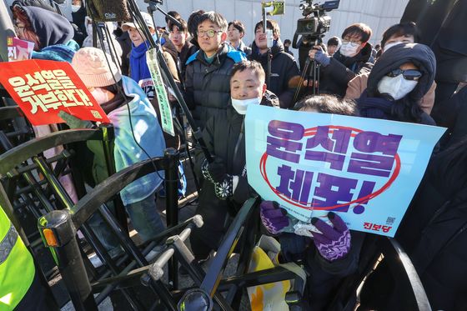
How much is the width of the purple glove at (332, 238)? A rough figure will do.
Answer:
~12 cm.
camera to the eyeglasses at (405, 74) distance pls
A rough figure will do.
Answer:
~138 cm.
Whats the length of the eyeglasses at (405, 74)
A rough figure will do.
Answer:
~16 cm.
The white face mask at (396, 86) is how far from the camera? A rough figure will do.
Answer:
~141 cm.
